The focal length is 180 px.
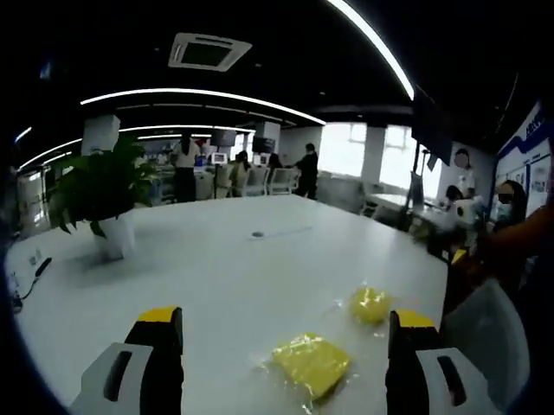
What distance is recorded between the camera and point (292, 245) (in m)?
0.572

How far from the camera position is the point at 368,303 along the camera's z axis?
0.284m

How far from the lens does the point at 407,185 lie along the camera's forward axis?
376.4 centimetres

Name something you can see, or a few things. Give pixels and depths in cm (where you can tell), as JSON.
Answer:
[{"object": "potted plant", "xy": [103, 201]}, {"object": "squarer block", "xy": [311, 363], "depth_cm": 17.3}]

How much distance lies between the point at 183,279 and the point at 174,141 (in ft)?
22.644

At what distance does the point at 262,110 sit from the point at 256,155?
2.416 meters

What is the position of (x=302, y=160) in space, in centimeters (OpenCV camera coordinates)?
(33.4, -135.2, 362.8)

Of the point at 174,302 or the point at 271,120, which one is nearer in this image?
the point at 174,302

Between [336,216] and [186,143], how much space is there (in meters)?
2.415

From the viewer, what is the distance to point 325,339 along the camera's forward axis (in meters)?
0.251

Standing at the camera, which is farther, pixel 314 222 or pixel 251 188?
pixel 251 188

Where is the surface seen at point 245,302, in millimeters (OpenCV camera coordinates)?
(-77, 144, 319)

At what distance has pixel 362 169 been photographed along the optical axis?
181.38 inches

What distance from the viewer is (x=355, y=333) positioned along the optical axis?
26.1 cm

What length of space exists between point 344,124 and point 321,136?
86.0 cm

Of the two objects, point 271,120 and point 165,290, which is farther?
point 271,120

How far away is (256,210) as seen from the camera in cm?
91.1

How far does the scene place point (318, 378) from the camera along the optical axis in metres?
0.153
